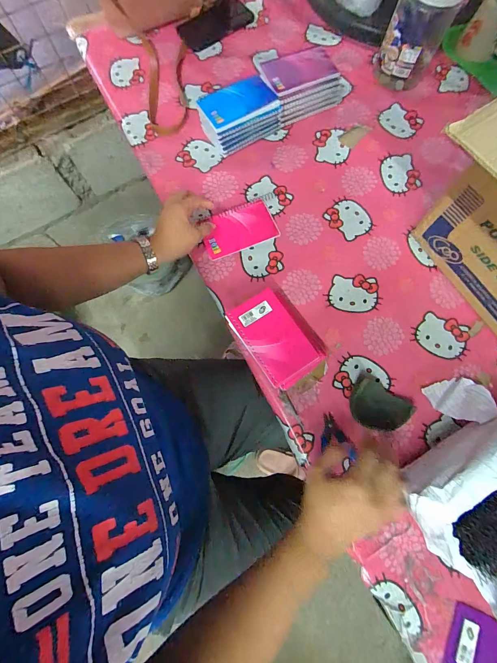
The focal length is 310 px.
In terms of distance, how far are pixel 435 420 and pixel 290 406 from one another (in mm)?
224

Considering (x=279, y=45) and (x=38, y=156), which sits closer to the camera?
(x=279, y=45)

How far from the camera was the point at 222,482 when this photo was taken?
569 mm

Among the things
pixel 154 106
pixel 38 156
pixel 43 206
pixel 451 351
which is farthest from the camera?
pixel 43 206

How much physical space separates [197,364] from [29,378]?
0.338 meters

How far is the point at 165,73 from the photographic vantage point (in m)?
0.643

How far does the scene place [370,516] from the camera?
32.1 centimetres

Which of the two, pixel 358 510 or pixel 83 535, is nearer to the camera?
pixel 83 535

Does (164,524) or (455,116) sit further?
(455,116)

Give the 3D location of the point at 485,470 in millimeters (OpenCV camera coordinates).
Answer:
(270, 159, 349)

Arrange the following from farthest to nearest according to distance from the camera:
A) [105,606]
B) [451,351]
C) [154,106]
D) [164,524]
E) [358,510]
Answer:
[154,106]
[451,351]
[358,510]
[164,524]
[105,606]

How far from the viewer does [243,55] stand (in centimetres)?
65.4

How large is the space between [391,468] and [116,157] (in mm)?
1090

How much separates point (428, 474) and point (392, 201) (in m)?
0.464

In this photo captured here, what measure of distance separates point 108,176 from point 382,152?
84.0 centimetres

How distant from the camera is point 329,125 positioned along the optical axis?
61.0 centimetres

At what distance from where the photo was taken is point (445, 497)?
0.349 m

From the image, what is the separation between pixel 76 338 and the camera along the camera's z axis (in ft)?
0.855

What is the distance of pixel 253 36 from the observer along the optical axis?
2.195 ft

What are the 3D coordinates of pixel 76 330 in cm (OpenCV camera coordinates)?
(-14.9, -0.1, 26.5)

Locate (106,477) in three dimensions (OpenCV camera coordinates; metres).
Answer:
(-0.102, 0.104, 0.219)

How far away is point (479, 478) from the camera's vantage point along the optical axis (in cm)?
34.8

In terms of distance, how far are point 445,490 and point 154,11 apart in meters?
0.997
